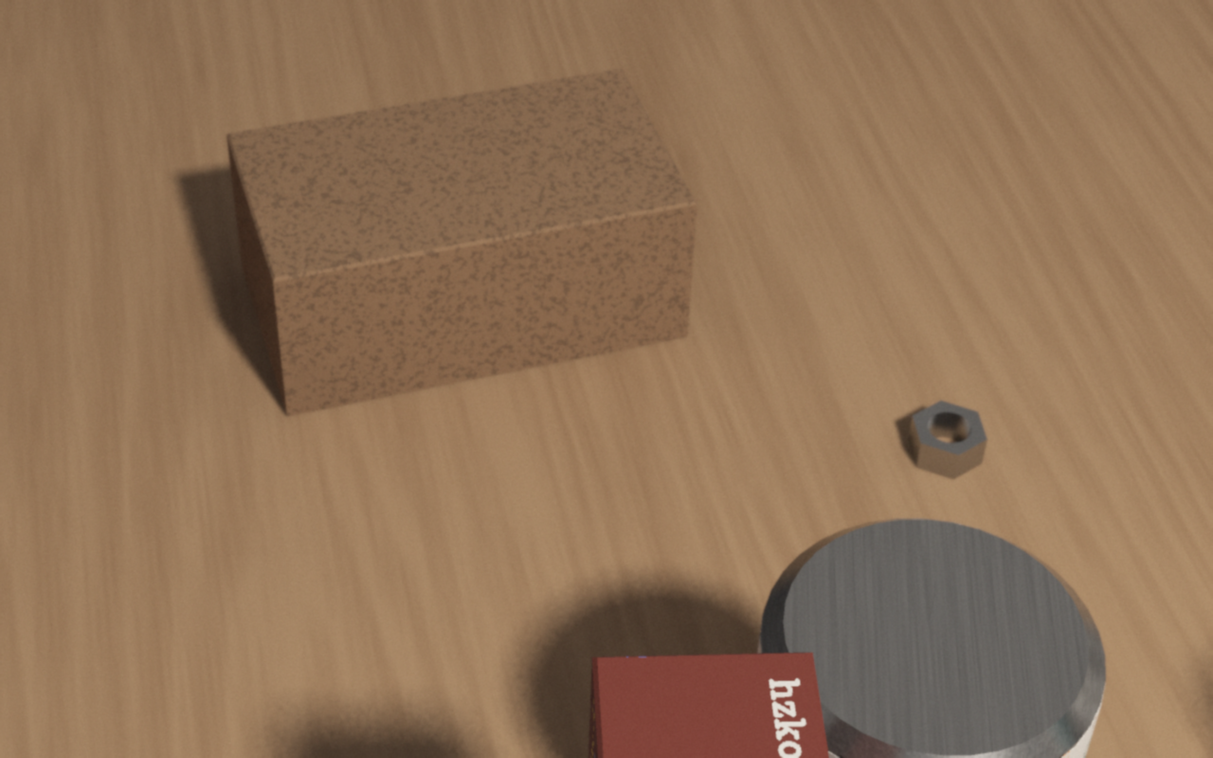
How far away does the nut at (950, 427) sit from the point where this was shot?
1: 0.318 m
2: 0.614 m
2: 0.614 m
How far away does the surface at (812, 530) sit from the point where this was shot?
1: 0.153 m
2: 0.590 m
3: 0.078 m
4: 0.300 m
2: 0.590 m
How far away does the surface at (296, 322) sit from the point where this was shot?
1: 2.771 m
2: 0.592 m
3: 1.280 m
2: 0.592 m
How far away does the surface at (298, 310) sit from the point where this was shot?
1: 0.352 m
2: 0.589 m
2: 0.589 m
